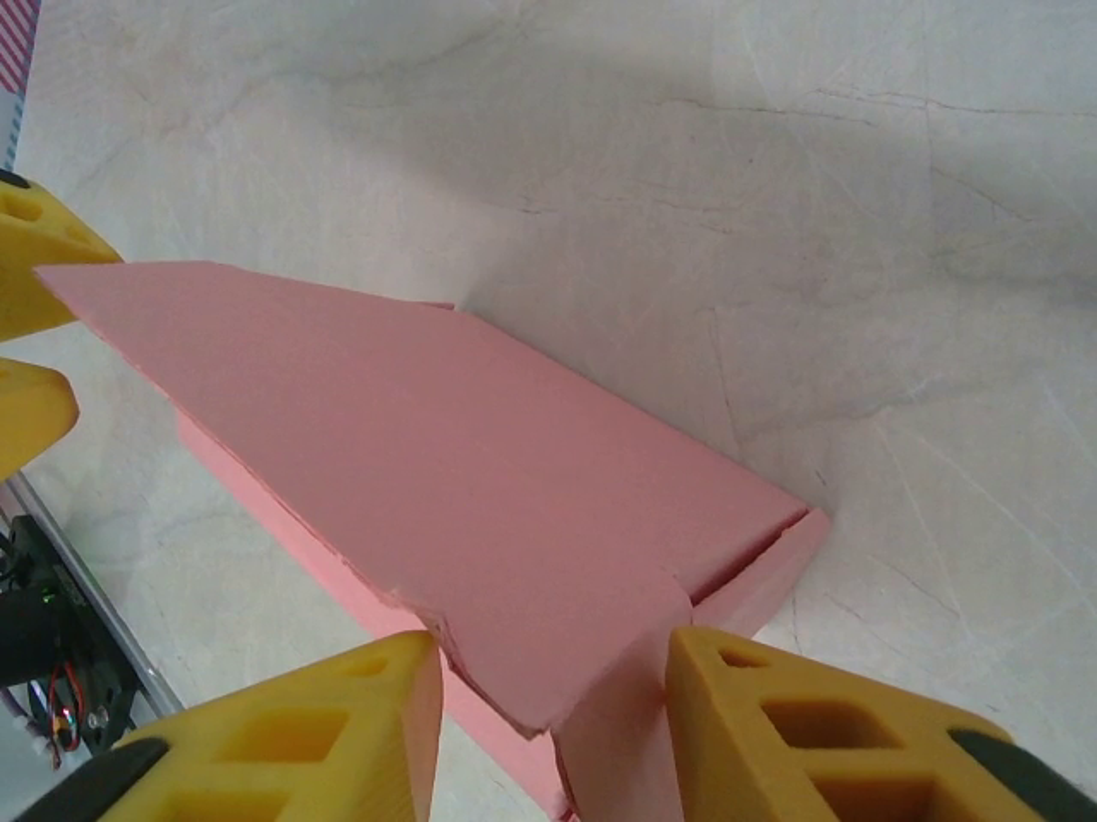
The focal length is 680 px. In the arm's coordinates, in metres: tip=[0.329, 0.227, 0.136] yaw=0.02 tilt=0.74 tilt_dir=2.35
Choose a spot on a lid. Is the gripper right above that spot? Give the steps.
Lid: at (429, 464)
Going straight down, the gripper lands at: (551, 667)
Error right in the picture ≈ -0.035 m
Error up in the picture ≈ 0.028 m
Picture right, in the arm's axes = (cos(yaw), sin(yaw)) = (cos(0.02), sin(0.02)) = (1.000, 0.020)
Picture up, in the arm's axes = (-sin(yaw), cos(yaw)) = (-0.020, 1.000)
Move = error right × picture right + error up × picture up = -0.035 × (1.000, 0.020) + 0.028 × (-0.020, 1.000) = (-0.036, 0.027) m
Target = tip + move = (0.329, 0.227) + (-0.036, 0.027) = (0.293, 0.254) m
Length of the move = √((-0.036)² + 0.027²) = 0.045 m
Lined up (within 0.02 m)? 0.045 ≥ 0.02, so no
